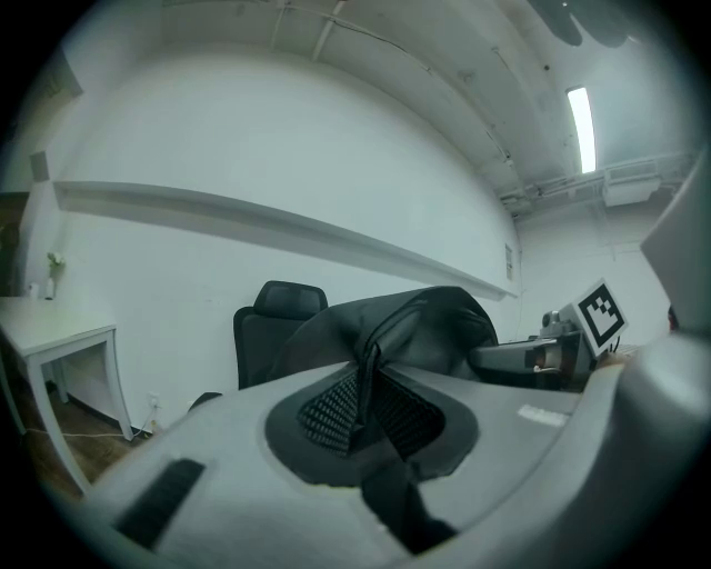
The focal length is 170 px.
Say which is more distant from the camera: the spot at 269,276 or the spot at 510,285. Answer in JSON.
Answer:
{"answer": "spot at 510,285"}
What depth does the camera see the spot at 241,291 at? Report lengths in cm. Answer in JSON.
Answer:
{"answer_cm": 75}
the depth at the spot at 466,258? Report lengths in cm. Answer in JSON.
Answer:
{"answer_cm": 133}
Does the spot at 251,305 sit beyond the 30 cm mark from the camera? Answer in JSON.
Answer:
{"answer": true}
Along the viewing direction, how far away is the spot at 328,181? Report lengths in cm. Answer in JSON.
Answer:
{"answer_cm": 80}
